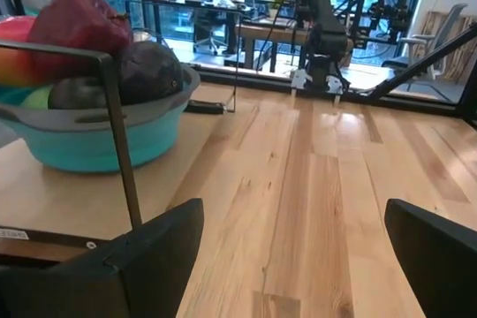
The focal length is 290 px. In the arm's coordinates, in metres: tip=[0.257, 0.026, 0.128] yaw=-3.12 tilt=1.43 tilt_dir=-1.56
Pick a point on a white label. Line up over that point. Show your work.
White label: at (5, 233)
Spot straight below the gripper: below the image
Gap right in the image ~ -0.208 m
Gap up in the image ~ 0.078 m
Image right, in the arm's axes = (cos(yaw), sin(yaw)) = (cos(-3.12), sin(-3.12)) = (-1.000, -0.022)
Image up, in the arm's axes = (-sin(yaw), cos(yaw)) = (0.022, -1.000)
Move = gap right * image right + gap up * image up = -0.208 * (-1.000, -0.022) + 0.078 * (0.022, -1.000) = (0.210, -0.073) m
Target = tip + move = (0.257, 0.026) + (0.210, -0.073) = (0.467, -0.047) m
Length of the move = sqrt(0.210**2 + (-0.073)**2) = 0.222 m
Lined up before the move (within 0.02 m)? 0.222 >= 0.02, so no
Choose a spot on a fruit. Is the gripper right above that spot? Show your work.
Fruit: at (149, 65)
Spot straight below the gripper: below the image
Gap right in the image ~ -0.118 m
Gap up in the image ~ 0.162 m
Image right, in the arm's axes = (cos(yaw), sin(yaw)) = (cos(-3.12), sin(-3.12)) = (-1.000, -0.022)
Image up, in the arm's axes = (-sin(yaw), cos(yaw)) = (0.022, -1.000)
Move = gap right * image right + gap up * image up = -0.118 * (-1.000, -0.022) + 0.162 * (0.022, -1.000) = (0.122, -0.159) m
Target = tip + move = (0.257, 0.026) + (0.122, -0.159) = (0.379, -0.133) m
Length of the move = sqrt(0.122**2 + (-0.159)**2) = 0.200 m
Lined up (within 0.02 m)? 0.200 >= 0.02, so no
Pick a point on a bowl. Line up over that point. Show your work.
Bowl: at (69, 140)
Spot straight below the gripper: below the image
Gap right in the image ~ -0.182 m
Gap up in the image ~ 0.134 m
Image right, in the arm's axes = (cos(yaw), sin(yaw)) = (cos(-3.12), sin(-3.12)) = (-1.000, -0.022)
Image up, in the arm's axes = (-sin(yaw), cos(yaw)) = (0.022, -1.000)
Move = gap right * image right + gap up * image up = -0.182 * (-1.000, -0.022) + 0.134 * (0.022, -1.000) = (0.185, -0.130) m
Target = tip + move = (0.257, 0.026) + (0.185, -0.130) = (0.442, -0.104) m
Length of the move = sqrt(0.185**2 + (-0.130)**2) = 0.226 m
Lined up before the move (within 0.02 m)? 0.226 >= 0.02, so no
